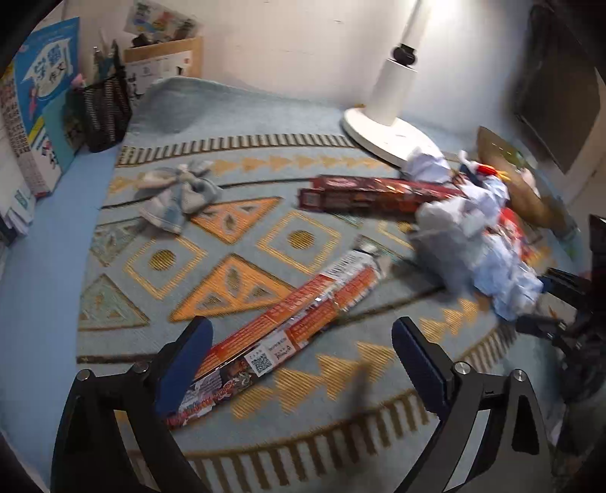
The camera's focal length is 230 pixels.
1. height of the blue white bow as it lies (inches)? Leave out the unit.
0.7
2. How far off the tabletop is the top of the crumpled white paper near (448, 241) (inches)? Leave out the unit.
2.3
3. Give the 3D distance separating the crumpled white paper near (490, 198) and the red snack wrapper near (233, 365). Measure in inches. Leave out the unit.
10.7
